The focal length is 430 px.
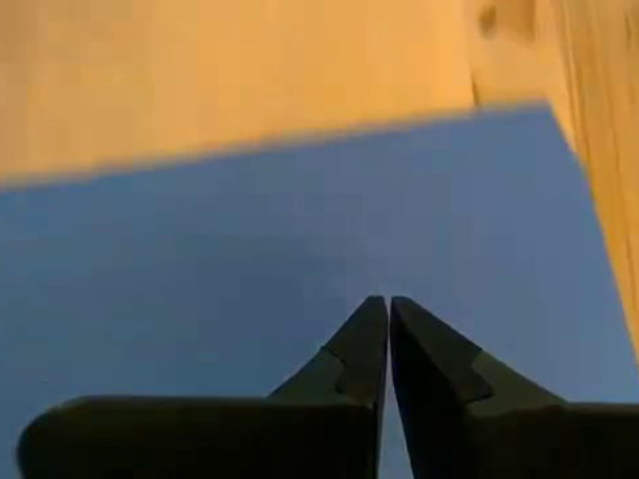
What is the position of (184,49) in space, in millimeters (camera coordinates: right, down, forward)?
(-38, -54, 125)

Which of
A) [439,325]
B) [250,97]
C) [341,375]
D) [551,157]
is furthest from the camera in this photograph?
[551,157]

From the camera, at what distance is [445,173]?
14.2 cm

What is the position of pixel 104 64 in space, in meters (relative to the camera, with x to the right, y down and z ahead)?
(-0.056, -0.046, 0.118)

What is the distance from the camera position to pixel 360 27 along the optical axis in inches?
5.70

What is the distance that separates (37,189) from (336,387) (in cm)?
9.3

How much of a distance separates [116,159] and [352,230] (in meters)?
0.07

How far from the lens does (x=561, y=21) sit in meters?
0.17

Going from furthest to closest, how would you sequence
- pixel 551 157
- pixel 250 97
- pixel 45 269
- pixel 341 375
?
pixel 551 157
pixel 250 97
pixel 45 269
pixel 341 375

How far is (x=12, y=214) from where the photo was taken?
0.353ft

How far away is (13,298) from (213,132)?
0.209 feet

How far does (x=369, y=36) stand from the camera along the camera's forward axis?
14.5 cm

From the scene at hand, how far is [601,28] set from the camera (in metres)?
0.18

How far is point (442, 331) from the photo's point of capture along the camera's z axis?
0.270ft

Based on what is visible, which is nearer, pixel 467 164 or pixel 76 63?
pixel 76 63

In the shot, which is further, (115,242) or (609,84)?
(609,84)

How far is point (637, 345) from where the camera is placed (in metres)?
0.15

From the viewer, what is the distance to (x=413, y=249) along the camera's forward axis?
0.442 feet

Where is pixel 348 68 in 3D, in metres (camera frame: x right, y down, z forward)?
(0.010, -0.056, 0.141)

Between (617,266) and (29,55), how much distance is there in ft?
0.65

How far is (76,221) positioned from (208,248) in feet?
0.11

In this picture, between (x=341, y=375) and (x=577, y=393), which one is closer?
(x=341, y=375)

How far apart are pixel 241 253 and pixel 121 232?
1.23 inches
